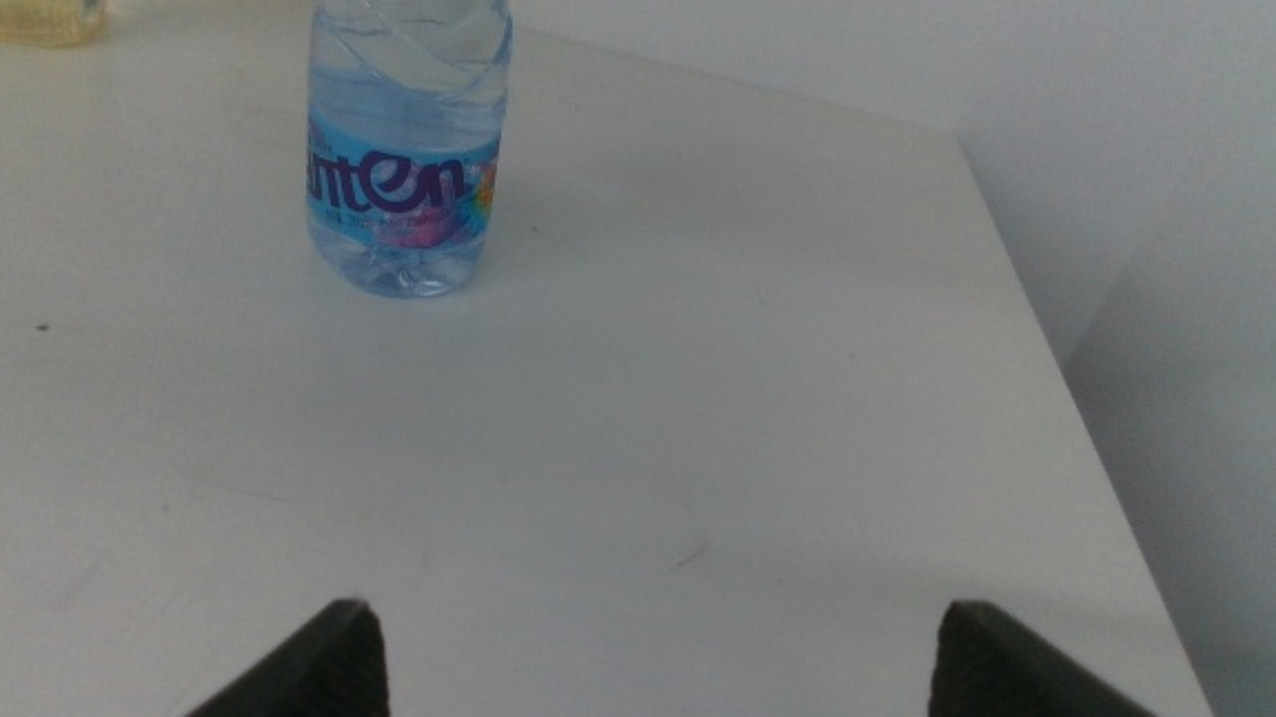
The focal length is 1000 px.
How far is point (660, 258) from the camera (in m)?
0.430
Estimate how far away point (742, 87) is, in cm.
58.7
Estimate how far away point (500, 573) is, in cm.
28.6
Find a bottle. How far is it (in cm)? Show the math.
Pixel: (407, 78)
Edges: (310, 145), (498, 149)
Size in the image = √((498 − 310)² + (149 − 145)²) = 188 px
Physical size ≈ 6.4 cm
Distance = focal length × physical size / size in the image = 1000 × 6.4 / 188 = 34.0 cm
